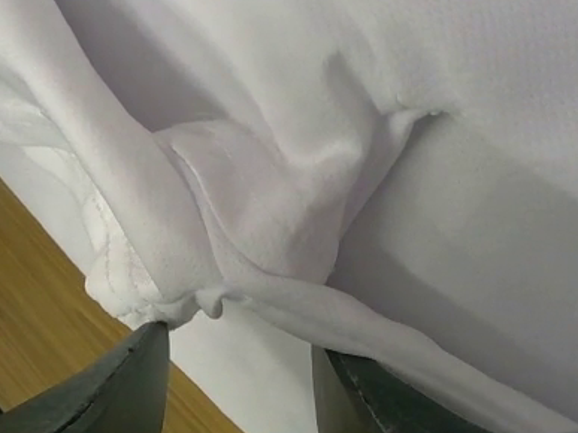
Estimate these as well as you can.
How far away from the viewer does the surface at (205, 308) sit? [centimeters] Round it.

13 centimeters

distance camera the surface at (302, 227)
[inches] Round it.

5 inches

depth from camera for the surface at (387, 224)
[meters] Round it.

0.13 meters

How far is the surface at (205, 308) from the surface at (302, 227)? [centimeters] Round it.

3 centimeters

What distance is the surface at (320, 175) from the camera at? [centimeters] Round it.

12 centimeters

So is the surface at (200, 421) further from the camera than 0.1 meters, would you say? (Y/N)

Y

